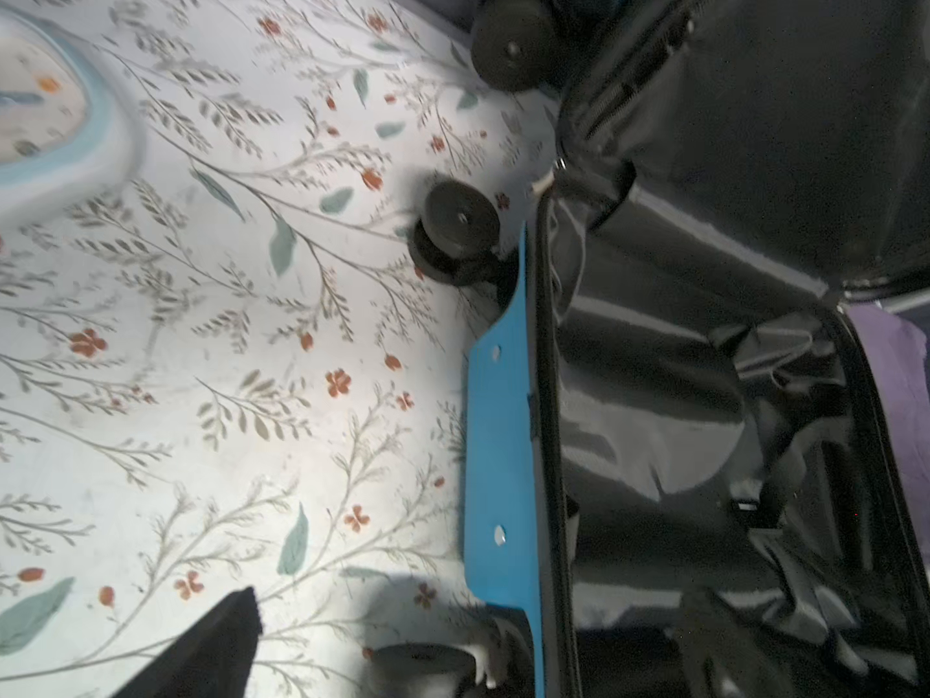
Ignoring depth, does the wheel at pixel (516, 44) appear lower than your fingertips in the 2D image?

No.

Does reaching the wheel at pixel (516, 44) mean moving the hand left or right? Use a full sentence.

The side of the gripper that the wheel at pixel (516, 44) is on is the right.

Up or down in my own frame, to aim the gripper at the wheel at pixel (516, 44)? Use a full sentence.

For pointing at the wheel at pixel (516, 44), the required vertical shift in the end effector's frame is up.

